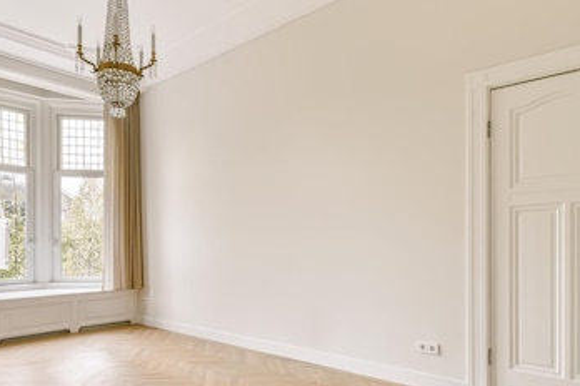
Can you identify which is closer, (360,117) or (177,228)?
(360,117)

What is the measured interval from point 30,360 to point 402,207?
3584mm

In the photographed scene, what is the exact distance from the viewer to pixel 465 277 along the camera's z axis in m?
3.27

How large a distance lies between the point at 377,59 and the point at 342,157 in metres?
0.80

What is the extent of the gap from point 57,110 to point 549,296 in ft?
19.5

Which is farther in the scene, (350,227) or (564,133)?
(350,227)

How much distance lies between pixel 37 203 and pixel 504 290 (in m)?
5.36

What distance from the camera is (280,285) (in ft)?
14.2

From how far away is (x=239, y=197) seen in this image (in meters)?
4.78

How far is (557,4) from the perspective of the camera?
3.16 m

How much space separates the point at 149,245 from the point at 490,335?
4.16 meters

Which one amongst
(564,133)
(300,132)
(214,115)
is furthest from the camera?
(214,115)

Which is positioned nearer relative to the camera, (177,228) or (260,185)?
(260,185)

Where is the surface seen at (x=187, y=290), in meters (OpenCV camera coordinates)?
(-1.24, 1.18, 5.23)

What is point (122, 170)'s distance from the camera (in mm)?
5731

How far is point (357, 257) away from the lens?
383cm

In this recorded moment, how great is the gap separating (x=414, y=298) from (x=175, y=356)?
2.24m

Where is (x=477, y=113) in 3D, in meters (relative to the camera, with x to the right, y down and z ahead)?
(1.25, -0.51, 3.37)

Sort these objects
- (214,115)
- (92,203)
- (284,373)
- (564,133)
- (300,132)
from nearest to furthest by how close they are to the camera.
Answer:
(564,133) < (284,373) < (300,132) < (214,115) < (92,203)

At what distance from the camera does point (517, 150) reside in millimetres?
3251

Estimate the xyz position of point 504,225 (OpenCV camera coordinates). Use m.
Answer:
(1.40, 0.24, 3.22)

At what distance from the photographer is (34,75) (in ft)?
17.4

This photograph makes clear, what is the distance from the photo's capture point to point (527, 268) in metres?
3.11
